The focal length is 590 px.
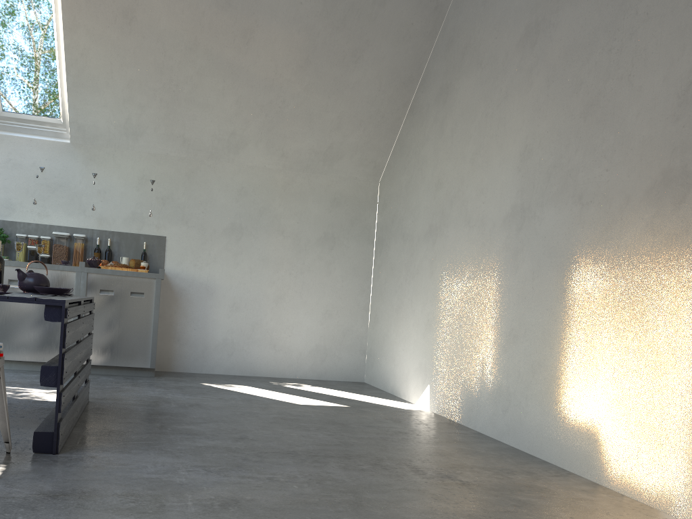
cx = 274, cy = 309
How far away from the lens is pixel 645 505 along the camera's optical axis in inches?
117

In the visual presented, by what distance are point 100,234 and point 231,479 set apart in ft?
13.6

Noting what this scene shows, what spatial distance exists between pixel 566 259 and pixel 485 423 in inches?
55.7

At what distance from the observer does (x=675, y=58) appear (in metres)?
3.00

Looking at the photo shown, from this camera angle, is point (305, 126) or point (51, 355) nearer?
point (51, 355)

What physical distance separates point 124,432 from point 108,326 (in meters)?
2.42

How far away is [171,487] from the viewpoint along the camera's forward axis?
2662mm

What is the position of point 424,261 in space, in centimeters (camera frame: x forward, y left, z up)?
(564, -145, 47)

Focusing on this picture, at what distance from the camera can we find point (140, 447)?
3.29 m

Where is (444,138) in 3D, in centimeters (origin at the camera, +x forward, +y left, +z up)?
(540, -158, 156)

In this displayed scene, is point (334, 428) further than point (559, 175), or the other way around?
point (334, 428)

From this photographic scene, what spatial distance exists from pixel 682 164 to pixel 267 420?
2924 millimetres

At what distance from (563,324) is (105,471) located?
2.84 meters

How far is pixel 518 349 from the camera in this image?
411 cm

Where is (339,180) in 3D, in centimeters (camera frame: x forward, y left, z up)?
(683, -78, 149)

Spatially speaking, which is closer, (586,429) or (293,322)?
(586,429)

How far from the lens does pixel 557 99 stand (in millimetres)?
3875

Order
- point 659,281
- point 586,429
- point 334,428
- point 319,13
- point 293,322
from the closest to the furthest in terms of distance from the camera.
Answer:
point 659,281 → point 586,429 → point 334,428 → point 319,13 → point 293,322

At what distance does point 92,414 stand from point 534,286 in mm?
3127

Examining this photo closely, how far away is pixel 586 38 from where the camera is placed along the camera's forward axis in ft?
12.0

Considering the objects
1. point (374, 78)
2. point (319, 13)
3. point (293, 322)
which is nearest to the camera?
point (319, 13)

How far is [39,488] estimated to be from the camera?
8.22ft

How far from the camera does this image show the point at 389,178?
6625 mm
